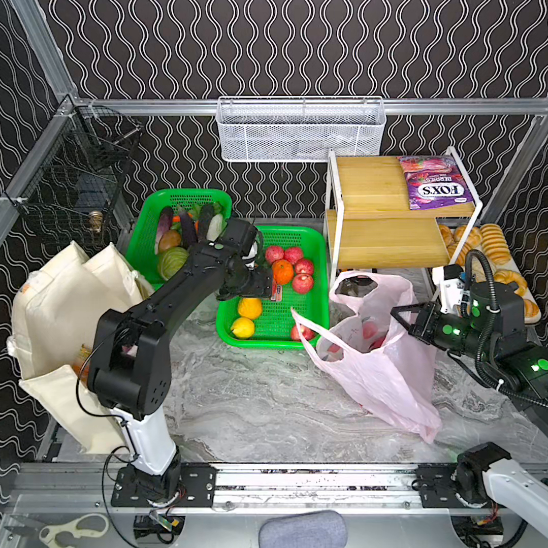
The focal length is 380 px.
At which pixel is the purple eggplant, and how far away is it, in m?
(165, 221), 1.173 m
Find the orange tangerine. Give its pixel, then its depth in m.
(283, 269), 1.030 m
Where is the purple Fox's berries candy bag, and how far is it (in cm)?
(432, 182), 79.8 cm
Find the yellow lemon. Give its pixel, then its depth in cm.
(243, 327), 92.9 cm
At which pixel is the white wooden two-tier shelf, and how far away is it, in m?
(382, 214), 0.790 m
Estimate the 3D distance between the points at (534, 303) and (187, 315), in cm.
91.5
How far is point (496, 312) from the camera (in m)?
0.52
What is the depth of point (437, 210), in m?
0.79
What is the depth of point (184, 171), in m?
1.13
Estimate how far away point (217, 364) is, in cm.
92.6
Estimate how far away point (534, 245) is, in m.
1.03
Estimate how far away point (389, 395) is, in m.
0.71
